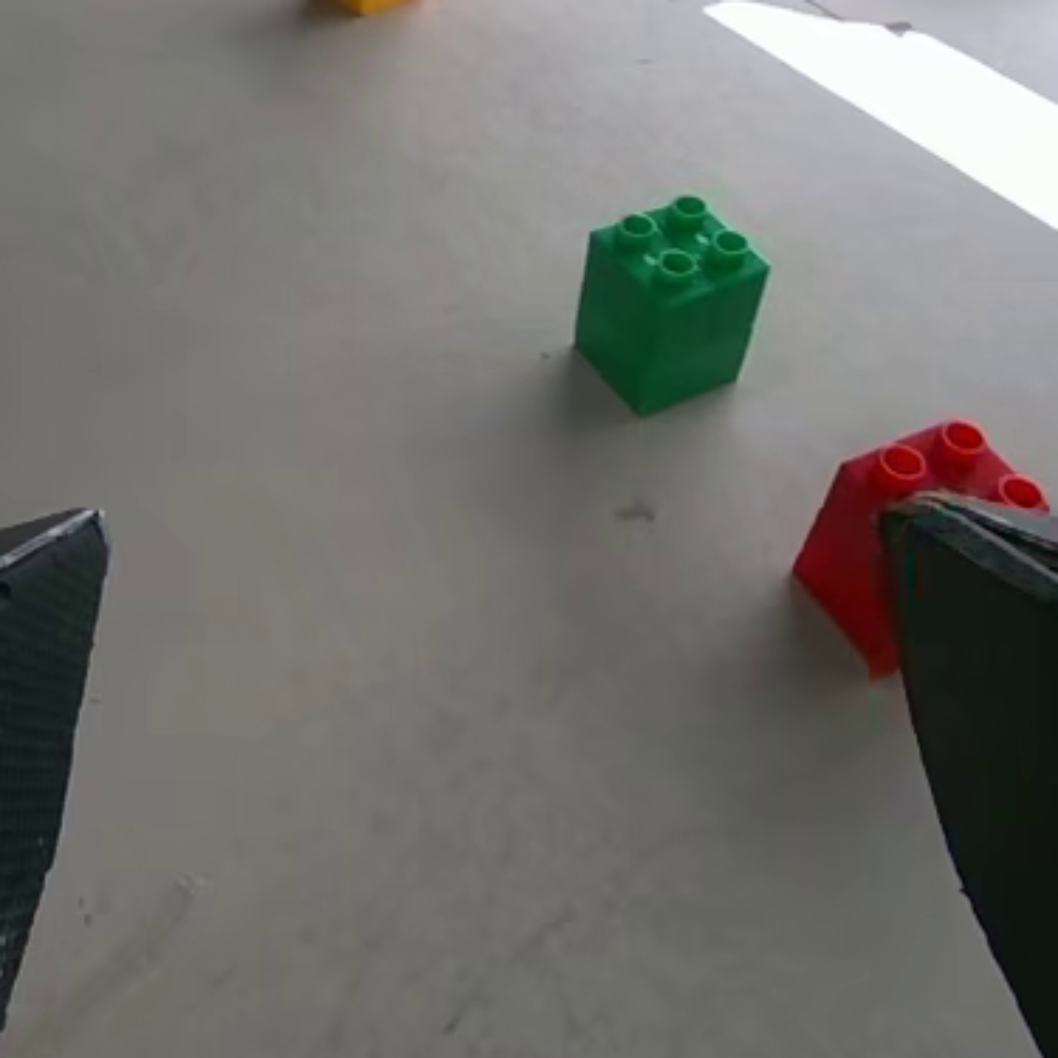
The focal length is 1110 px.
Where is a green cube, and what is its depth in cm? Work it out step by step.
Position in the image: (672, 289)
Opposite edges: (577, 338), (769, 264)
Apparent size = √((769 - 577)² + (338 - 264)²) = 206 px
Actual size ≈ 5.1 cm
Distance from the camera = focal length · actual size / apparent size = 1110 · 5.1 / 206 = 27.5 cm
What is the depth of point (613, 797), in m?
0.21
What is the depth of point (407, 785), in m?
0.21
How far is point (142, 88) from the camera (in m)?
0.37
